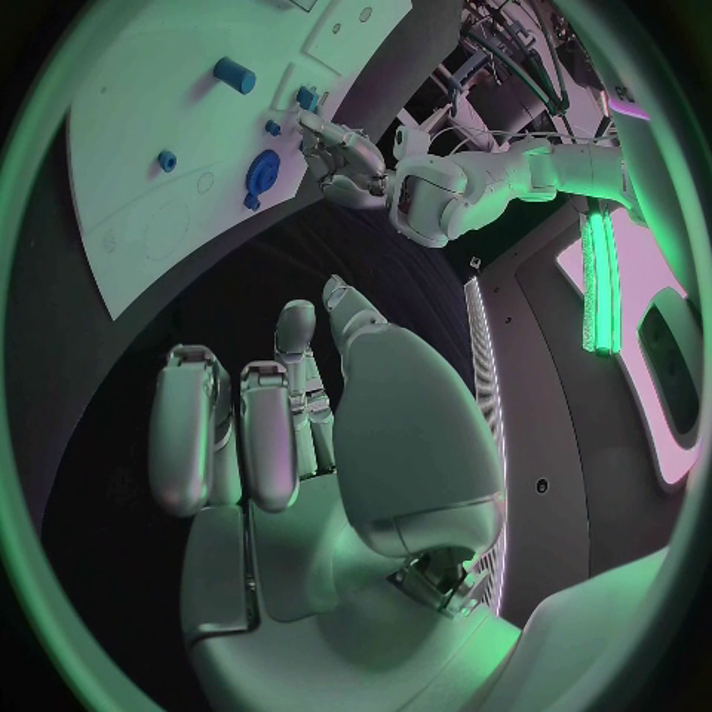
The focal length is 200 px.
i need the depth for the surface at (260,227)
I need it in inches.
14.1
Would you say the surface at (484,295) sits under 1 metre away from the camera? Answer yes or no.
No
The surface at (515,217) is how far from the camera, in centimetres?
199.4
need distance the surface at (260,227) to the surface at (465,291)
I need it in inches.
113.6
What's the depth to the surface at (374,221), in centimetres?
145.4
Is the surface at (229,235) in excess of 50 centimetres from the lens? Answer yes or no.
No
